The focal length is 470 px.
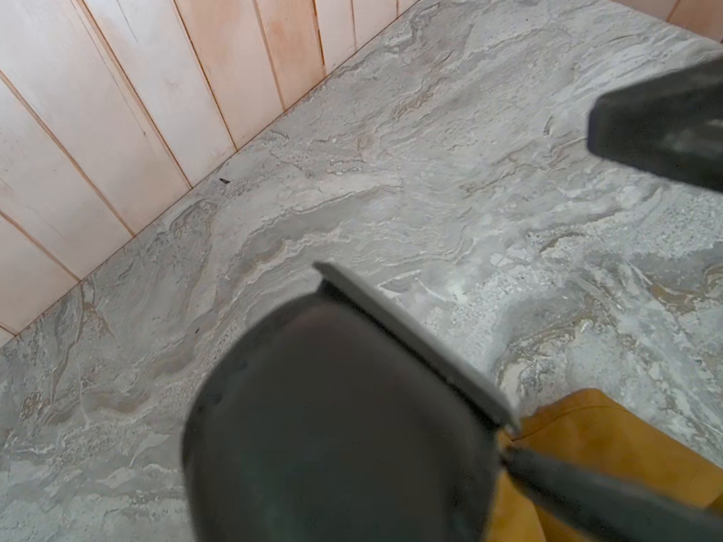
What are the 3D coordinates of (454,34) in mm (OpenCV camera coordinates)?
(98, -246, 534)

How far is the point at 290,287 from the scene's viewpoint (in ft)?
1.382

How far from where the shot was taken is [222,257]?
0.435 metres

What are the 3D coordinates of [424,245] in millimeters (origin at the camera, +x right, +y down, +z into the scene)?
(51, -22, 433)

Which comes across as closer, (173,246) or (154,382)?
(154,382)

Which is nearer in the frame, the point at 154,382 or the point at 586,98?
the point at 154,382

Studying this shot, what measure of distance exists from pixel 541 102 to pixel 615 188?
104 millimetres

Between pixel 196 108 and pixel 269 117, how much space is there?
9.8 centimetres

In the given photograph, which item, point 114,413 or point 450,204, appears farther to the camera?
point 450,204

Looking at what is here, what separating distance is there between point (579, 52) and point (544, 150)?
125mm

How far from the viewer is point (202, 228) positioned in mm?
448

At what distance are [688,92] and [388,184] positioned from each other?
388mm

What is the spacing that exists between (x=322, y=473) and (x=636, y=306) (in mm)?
397

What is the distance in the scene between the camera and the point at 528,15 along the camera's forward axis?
1.768 ft

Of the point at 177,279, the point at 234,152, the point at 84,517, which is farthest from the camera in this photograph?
the point at 234,152

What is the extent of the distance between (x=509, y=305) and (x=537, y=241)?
6.1cm

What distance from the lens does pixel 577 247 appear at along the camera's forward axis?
42.9 cm

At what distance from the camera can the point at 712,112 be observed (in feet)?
0.252

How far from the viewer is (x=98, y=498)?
35.6 cm

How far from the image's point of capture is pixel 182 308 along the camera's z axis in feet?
1.364

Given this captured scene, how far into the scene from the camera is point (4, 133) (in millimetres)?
294

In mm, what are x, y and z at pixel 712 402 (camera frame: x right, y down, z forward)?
(232, 81, 383)

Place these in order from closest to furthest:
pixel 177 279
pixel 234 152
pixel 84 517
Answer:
pixel 84 517, pixel 177 279, pixel 234 152
